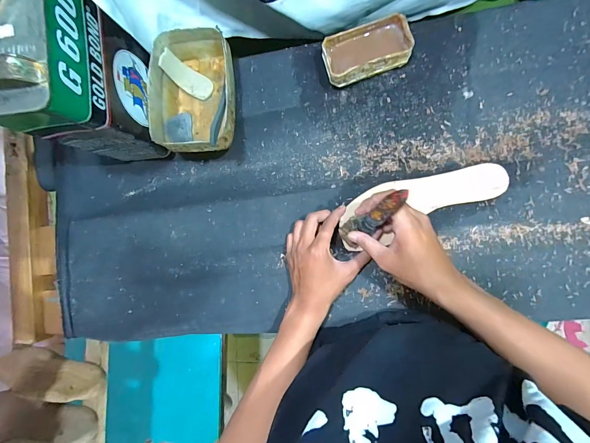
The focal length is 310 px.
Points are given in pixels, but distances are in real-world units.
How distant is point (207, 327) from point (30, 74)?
1.301 feet

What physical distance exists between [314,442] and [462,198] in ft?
1.241

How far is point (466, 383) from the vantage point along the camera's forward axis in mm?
276

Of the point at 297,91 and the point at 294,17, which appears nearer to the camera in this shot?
the point at 297,91

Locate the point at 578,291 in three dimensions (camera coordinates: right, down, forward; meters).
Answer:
(0.394, 0.096, 0.435)

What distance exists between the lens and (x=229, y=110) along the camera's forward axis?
1.533ft

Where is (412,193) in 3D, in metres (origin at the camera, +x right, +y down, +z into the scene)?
(0.174, -0.042, 0.465)

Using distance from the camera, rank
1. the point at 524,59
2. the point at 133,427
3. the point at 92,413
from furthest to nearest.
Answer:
1. the point at 133,427
2. the point at 92,413
3. the point at 524,59

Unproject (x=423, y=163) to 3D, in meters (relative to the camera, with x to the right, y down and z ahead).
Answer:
(0.201, -0.091, 0.490)

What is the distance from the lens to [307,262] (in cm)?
44.3

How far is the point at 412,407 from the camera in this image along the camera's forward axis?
0.839 ft

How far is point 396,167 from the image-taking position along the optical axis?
495mm

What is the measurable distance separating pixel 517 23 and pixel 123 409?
113.4 cm

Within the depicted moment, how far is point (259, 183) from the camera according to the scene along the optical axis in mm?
542

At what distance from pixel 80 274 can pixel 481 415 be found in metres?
0.616

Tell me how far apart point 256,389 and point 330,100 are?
435 mm

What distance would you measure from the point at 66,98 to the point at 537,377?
0.556 m

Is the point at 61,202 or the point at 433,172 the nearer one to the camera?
the point at 433,172

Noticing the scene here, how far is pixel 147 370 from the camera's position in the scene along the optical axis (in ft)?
2.754

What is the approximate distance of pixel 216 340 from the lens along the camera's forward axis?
78.9cm

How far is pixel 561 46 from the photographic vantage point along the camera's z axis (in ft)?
1.484

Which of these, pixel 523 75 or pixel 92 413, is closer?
pixel 523 75

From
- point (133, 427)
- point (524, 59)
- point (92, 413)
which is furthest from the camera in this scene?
point (133, 427)
